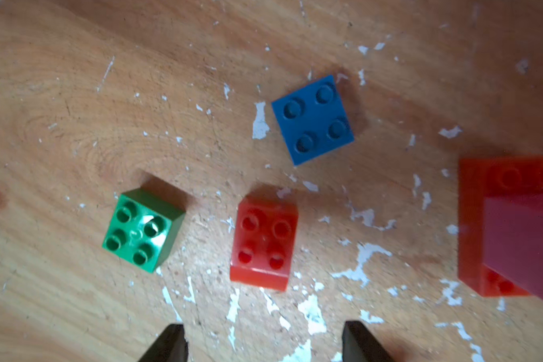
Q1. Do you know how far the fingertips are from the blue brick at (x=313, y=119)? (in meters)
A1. approx. 0.091 meters

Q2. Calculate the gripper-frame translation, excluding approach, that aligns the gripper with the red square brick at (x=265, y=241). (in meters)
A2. left by 0.001 meters, up by 0.001 meters

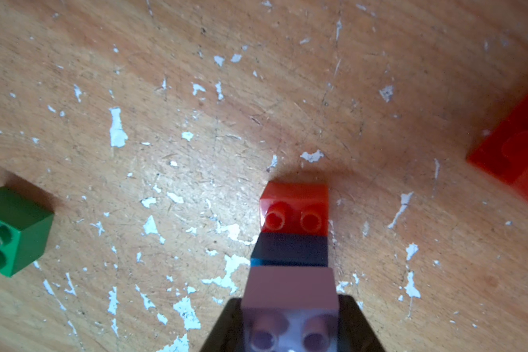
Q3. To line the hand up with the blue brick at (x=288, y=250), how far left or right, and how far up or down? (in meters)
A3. left by 0.002 meters, up by 0.007 meters

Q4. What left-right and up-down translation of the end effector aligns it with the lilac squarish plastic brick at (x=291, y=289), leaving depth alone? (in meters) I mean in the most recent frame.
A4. left by 0.000 meters, up by 0.011 meters

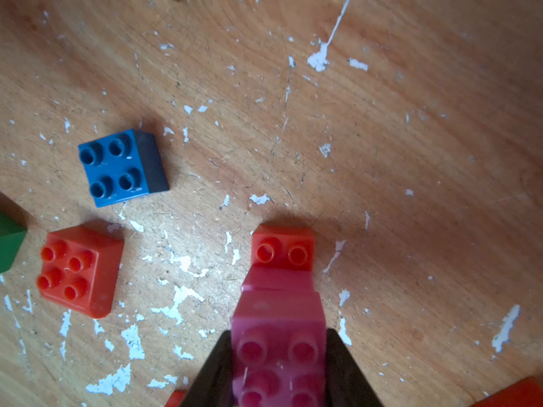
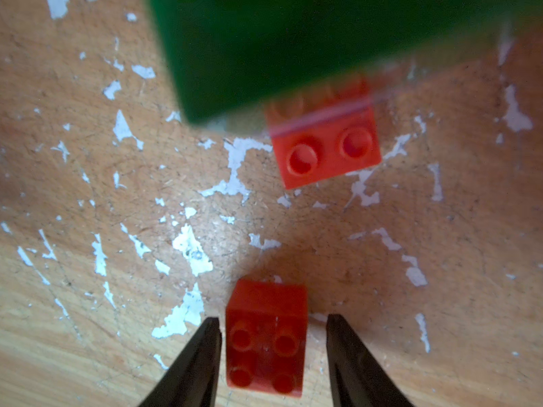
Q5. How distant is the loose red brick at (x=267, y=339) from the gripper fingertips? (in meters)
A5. approx. 0.009 meters

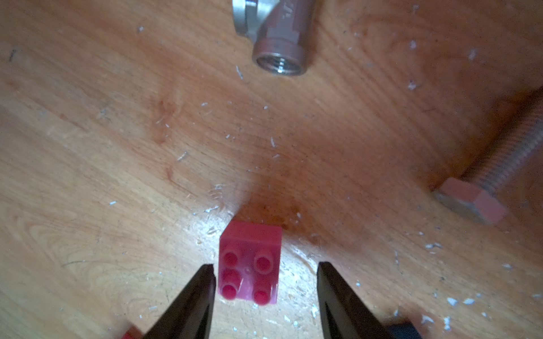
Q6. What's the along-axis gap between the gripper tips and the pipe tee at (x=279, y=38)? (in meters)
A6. approx. 0.031 meters

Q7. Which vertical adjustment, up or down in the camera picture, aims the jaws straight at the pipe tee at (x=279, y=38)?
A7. up

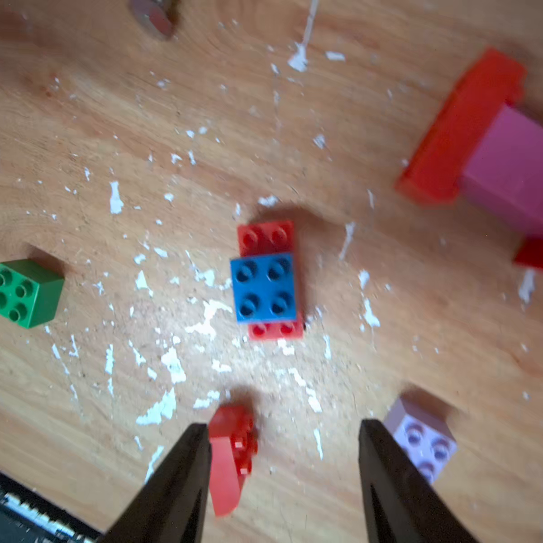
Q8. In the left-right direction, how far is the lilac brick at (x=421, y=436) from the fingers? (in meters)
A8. right by 0.076 meters

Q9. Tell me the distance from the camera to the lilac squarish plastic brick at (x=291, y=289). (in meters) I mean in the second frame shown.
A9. approx. 0.091 meters

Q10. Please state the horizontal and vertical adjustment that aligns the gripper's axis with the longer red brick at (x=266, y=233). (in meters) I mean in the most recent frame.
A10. left by 0.011 meters, up by 0.027 meters

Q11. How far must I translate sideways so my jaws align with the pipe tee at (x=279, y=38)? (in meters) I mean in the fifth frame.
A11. right by 0.005 meters

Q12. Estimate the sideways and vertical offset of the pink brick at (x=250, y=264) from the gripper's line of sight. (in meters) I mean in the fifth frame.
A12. left by 0.008 meters, up by 0.007 meters

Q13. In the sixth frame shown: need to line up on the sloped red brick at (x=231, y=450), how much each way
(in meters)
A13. left by 0.032 meters, down by 0.081 meters

